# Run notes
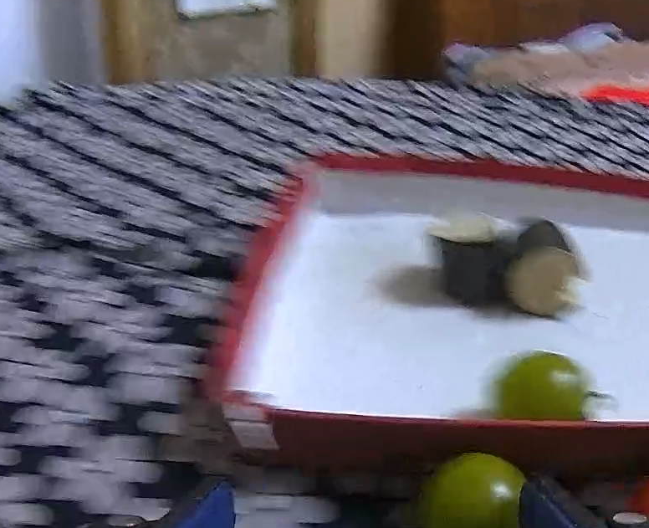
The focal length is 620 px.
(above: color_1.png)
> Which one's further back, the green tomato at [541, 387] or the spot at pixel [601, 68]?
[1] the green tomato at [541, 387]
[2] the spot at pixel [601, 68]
2
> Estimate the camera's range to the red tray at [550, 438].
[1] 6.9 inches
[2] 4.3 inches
1
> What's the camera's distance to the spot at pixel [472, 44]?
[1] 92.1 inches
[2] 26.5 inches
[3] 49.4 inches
3
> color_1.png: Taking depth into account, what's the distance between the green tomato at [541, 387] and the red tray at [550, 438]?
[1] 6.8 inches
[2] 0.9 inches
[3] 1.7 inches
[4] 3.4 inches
2
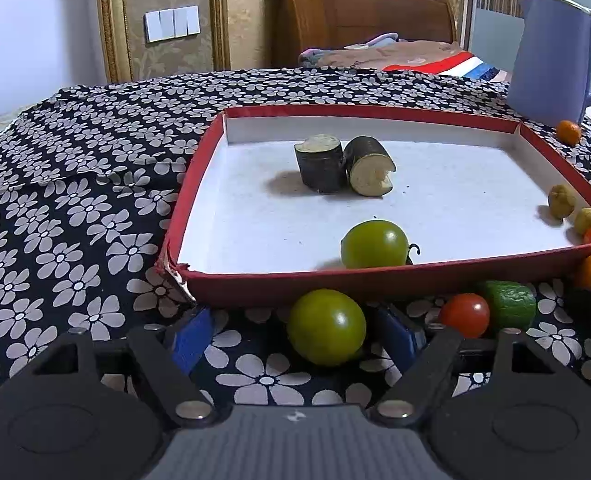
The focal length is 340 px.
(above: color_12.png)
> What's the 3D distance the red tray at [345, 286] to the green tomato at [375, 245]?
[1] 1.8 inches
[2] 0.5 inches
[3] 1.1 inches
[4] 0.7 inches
3
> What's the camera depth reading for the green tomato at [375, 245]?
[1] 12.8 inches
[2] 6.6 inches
2
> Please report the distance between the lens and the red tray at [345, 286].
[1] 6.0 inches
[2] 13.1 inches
1
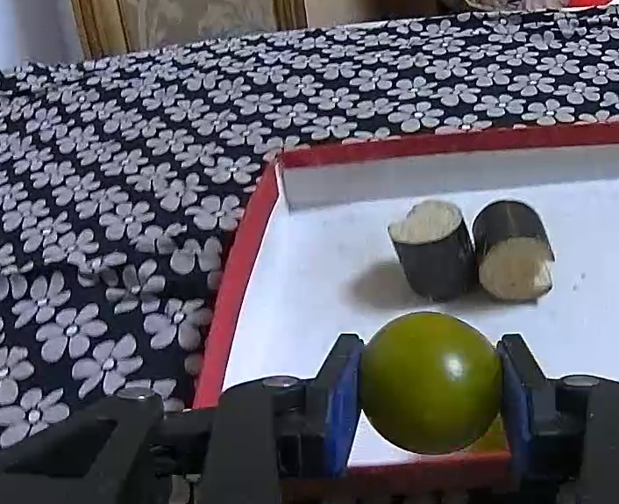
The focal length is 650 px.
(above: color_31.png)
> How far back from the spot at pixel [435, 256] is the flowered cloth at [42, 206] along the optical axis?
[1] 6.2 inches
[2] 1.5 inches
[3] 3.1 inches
1
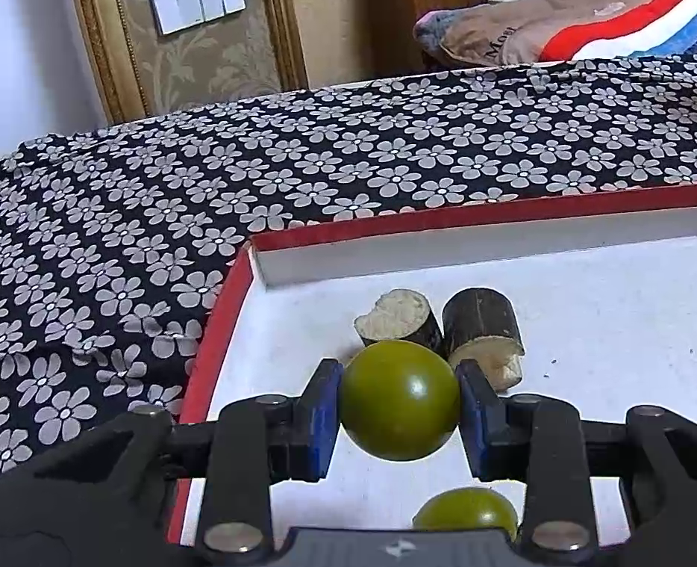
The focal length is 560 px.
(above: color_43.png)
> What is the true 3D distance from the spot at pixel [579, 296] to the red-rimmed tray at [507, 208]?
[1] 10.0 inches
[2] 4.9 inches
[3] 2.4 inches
3
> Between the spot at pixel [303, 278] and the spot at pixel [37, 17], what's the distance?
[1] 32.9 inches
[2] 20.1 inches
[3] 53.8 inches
1
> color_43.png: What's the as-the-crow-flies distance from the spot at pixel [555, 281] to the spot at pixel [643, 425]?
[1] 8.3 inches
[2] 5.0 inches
1
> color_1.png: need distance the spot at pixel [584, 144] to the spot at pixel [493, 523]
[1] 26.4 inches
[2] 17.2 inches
2
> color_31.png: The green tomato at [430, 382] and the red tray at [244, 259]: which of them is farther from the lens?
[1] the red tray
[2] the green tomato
1
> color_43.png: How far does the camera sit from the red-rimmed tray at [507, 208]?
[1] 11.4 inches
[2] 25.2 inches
1
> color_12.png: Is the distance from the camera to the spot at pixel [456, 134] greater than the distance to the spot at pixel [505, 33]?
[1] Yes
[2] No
2
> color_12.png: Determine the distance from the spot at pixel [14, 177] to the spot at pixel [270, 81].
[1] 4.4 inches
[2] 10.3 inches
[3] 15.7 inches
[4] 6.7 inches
3
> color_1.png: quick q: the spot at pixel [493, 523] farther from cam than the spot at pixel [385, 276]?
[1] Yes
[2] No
2
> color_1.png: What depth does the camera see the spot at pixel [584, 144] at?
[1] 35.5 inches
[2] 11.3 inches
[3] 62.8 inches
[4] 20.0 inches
4
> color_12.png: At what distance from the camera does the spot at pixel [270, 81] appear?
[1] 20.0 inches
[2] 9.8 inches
1
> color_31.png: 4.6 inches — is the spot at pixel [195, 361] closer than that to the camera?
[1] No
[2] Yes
1
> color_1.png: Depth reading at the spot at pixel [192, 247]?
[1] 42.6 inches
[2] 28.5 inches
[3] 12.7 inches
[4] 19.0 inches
3
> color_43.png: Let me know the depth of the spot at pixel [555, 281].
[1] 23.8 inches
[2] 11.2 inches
2
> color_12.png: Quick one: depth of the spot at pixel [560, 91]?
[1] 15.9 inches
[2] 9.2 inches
1
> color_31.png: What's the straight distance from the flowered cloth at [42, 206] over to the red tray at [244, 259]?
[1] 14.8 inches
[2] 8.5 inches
2
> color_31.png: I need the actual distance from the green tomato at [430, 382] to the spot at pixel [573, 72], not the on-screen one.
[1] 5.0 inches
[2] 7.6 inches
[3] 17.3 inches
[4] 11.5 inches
3
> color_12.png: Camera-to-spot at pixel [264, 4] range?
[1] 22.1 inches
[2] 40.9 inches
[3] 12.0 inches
2
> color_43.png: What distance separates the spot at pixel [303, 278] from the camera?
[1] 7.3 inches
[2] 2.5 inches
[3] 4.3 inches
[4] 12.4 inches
4
